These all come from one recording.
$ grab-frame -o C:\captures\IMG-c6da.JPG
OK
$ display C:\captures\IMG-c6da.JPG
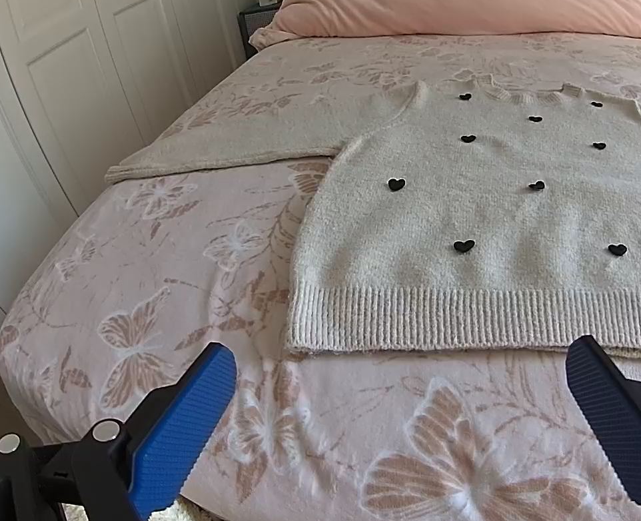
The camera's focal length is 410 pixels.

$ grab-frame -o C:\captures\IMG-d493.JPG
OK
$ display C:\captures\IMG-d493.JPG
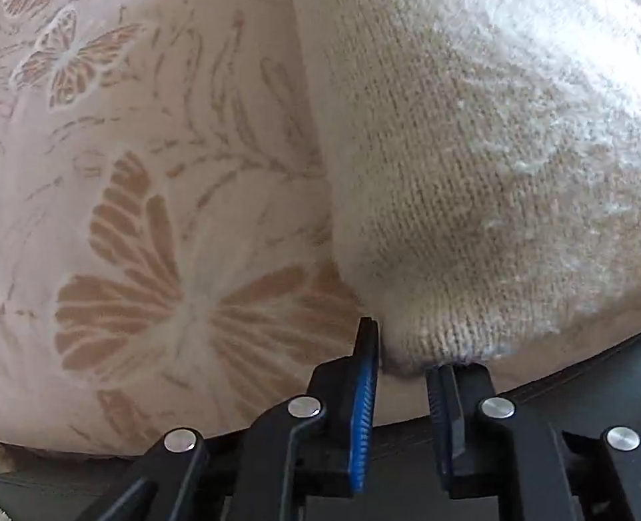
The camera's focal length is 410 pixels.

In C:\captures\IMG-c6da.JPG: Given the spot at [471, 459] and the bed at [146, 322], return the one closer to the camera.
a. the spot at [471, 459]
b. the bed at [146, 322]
a.
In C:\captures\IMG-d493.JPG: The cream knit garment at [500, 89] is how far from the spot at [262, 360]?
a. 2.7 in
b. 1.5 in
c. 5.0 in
c.
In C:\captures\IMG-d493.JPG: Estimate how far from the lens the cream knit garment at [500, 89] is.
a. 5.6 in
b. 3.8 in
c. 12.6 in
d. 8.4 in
b.
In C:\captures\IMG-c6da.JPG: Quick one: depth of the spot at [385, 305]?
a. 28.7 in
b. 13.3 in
b.
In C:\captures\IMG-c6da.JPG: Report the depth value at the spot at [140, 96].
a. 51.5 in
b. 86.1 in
a.
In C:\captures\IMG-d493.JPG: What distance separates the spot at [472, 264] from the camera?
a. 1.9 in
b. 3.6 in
b.
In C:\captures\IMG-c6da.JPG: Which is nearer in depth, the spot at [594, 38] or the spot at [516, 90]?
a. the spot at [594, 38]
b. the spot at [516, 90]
b.
